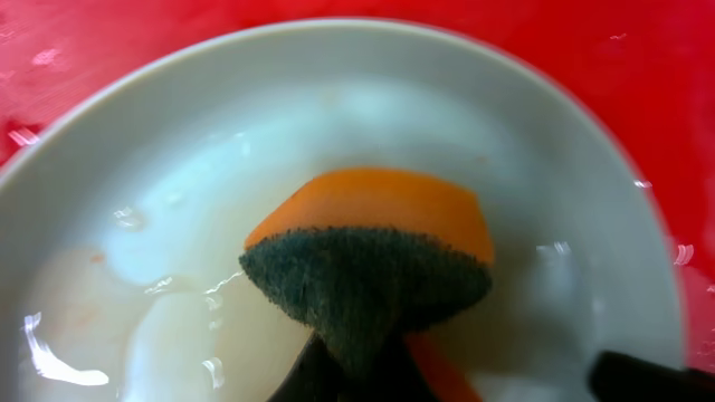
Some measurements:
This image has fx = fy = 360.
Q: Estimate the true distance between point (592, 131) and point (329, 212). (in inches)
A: About 3.2 inches, straight-line.
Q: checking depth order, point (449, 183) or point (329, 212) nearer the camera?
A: Point (329, 212) is nearer the lens.
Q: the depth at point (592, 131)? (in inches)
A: That's 4.0 inches.
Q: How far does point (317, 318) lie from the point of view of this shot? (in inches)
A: Roughly 2.9 inches.
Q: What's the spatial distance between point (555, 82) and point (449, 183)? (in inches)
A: It's about 2.0 inches.
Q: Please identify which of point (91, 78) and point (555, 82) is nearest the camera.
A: Looks like point (91, 78).
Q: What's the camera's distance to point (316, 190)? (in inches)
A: Roughly 3.4 inches from the viewpoint.
